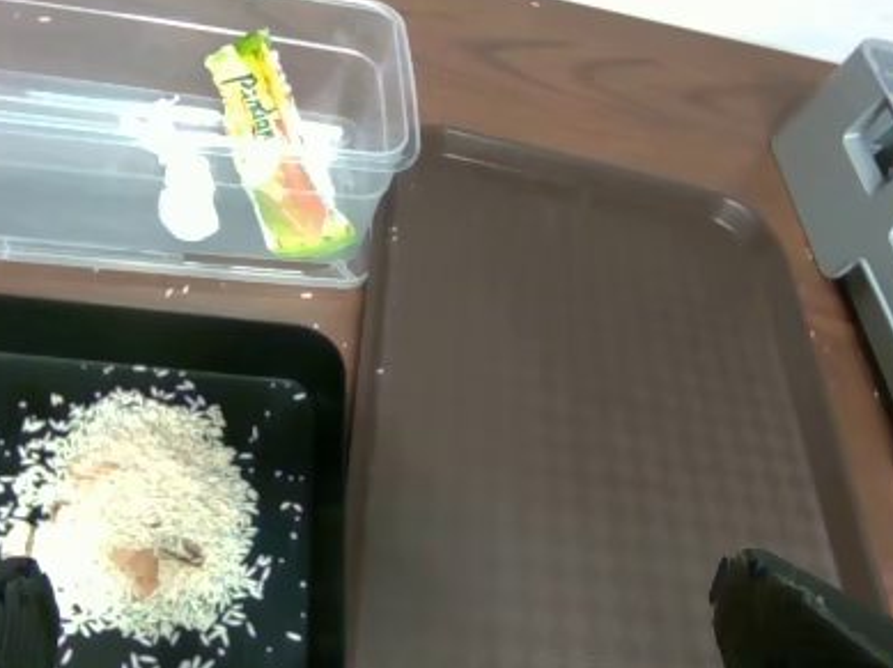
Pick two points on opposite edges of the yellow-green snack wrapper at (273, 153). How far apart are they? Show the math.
Actual size ≈ 13.6 cm
Endpoints: (227, 46), (318, 255)
Size in the image = √((318 - 227)² + (255 - 46)²) = 228 px
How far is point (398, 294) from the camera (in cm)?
45.0
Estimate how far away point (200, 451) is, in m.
0.367
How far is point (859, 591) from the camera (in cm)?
41.1
